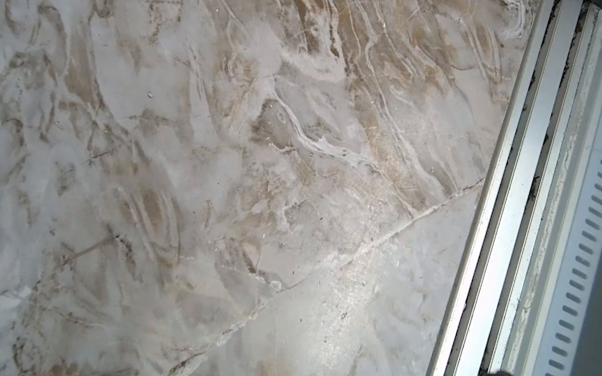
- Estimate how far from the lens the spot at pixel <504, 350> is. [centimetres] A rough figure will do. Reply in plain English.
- 30 centimetres or so.
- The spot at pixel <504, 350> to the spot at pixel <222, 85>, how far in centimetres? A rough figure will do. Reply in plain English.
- My estimate is 30 centimetres.
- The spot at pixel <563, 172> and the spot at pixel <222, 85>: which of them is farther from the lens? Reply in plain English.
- The spot at pixel <563, 172>, by depth.
